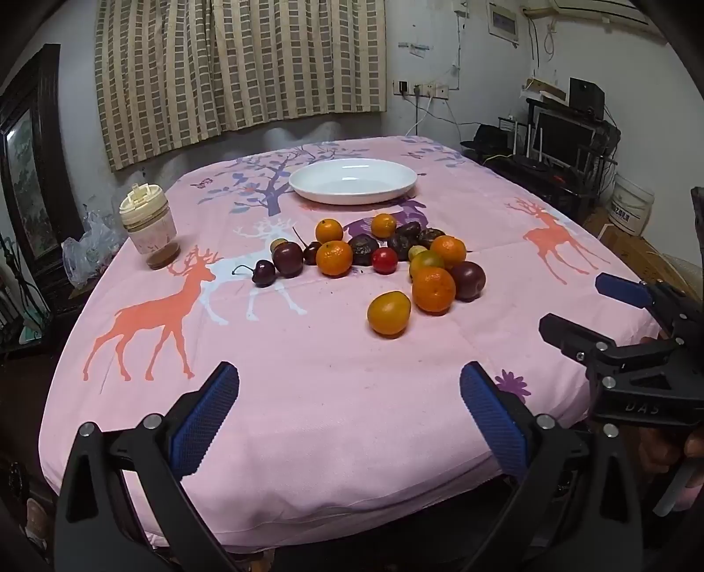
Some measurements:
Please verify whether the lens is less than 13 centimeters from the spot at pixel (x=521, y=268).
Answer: no
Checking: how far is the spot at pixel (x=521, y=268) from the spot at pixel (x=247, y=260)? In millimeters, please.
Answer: approx. 369 millimeters
